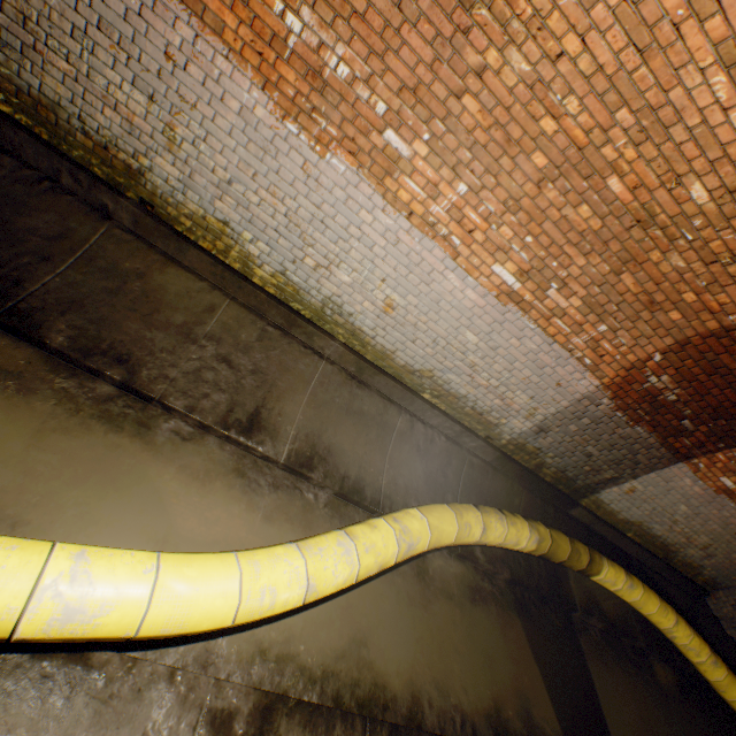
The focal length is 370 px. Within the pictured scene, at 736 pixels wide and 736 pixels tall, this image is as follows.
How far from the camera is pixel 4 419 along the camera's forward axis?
99.7 inches

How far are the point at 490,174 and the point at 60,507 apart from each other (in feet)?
13.3

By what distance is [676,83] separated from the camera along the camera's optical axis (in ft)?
7.52

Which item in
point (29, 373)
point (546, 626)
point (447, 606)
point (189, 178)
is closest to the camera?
point (29, 373)

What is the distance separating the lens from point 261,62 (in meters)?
2.82

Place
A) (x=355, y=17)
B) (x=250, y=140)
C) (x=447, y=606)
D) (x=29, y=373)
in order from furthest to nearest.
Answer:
(x=447, y=606) > (x=250, y=140) > (x=29, y=373) > (x=355, y=17)

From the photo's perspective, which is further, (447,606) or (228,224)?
(447,606)

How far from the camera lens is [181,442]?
3.22 metres

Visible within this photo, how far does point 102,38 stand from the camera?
2822mm

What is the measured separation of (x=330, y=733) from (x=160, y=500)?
2.04 metres

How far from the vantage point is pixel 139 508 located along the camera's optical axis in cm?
273

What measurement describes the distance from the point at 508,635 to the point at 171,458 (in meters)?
4.27

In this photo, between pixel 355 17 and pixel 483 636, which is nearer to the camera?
pixel 355 17

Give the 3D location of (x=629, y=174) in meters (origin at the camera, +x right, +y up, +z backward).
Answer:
(2.02, 1.50, -2.84)

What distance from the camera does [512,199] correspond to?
10.6 ft

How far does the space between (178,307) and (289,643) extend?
3.14 metres

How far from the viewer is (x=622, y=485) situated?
5742 millimetres

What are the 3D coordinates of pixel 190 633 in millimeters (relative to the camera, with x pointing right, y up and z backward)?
(-1006, -1501, -2084)

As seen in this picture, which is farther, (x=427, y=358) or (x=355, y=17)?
(x=427, y=358)

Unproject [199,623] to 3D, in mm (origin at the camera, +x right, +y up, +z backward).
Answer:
(-932, -1415, -2035)

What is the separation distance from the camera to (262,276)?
3992 millimetres

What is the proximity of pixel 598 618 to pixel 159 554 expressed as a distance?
252 inches

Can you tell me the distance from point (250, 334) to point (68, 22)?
8.99ft
